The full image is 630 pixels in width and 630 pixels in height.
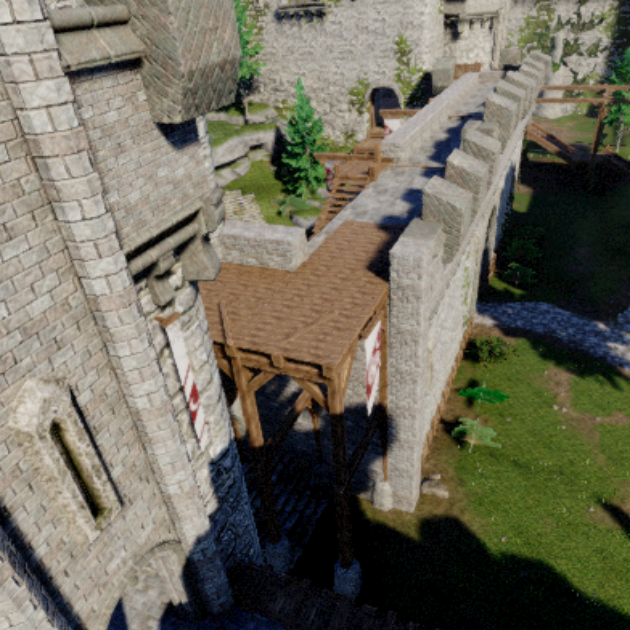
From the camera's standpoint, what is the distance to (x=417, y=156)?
2528cm

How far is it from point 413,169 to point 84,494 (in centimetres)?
2027

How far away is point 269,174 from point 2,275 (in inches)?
1480

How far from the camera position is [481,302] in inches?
1276

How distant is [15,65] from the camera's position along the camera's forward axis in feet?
17.3

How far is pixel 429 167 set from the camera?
23.6 meters

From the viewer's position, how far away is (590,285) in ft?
107

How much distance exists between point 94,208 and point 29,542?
14.3 feet

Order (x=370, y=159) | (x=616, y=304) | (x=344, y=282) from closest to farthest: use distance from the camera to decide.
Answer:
(x=344, y=282) < (x=370, y=159) < (x=616, y=304)

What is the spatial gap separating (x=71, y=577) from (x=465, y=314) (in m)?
23.3

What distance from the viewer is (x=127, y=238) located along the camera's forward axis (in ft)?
22.3

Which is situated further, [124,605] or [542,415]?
[542,415]

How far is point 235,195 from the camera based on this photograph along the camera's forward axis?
3934 cm

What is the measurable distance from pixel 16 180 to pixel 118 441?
3.93 metres

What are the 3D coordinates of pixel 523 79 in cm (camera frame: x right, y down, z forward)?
(1078, -1206, 2731)

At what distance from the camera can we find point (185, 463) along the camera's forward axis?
336 inches

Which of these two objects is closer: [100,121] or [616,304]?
[100,121]

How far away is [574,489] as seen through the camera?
64.8 ft

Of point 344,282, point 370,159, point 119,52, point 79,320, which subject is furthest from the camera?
point 370,159

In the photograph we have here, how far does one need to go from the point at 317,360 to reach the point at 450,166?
31.0ft

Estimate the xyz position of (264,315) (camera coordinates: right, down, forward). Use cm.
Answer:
(-133, 6, 1370)

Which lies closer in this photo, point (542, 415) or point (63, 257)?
point (63, 257)

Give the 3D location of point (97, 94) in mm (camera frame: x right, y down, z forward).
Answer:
(-2485, -2504, 6107)
